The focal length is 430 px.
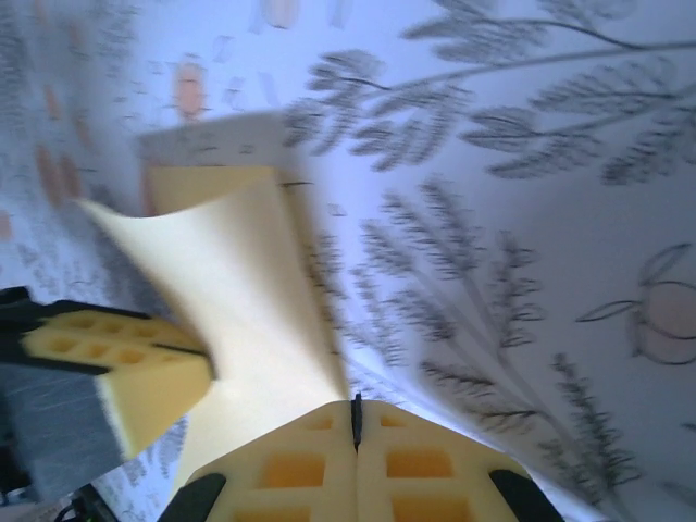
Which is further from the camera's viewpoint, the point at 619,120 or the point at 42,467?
the point at 42,467

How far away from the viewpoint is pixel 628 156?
61 mm

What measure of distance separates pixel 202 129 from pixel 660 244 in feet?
0.399

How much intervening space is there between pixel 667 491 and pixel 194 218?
0.119 m

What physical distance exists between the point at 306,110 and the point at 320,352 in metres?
0.066

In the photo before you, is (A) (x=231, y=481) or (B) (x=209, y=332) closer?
(A) (x=231, y=481)

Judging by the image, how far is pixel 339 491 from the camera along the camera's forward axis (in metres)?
0.060

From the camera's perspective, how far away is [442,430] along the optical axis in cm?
7.4

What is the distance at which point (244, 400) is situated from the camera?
0.527 ft

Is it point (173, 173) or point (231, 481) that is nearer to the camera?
point (231, 481)

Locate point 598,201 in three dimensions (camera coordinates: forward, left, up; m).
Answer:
(0.065, -0.038, 0.009)

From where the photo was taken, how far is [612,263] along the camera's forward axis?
66 millimetres

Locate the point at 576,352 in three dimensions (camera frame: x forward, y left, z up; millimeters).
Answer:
(74, -39, -16)

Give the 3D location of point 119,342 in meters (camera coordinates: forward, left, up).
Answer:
(0.162, 0.089, -0.031)

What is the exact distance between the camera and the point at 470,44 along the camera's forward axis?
72 millimetres

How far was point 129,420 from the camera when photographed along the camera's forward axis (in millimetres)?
146

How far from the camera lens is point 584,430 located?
0.076m

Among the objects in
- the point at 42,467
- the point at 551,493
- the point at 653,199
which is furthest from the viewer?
the point at 42,467

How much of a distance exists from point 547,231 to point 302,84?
0.210 feet

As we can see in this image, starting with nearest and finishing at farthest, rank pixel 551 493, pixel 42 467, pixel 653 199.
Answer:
1. pixel 653 199
2. pixel 551 493
3. pixel 42 467

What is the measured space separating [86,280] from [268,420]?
0.580 feet

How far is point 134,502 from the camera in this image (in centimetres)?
33.9

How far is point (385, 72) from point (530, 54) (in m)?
0.028
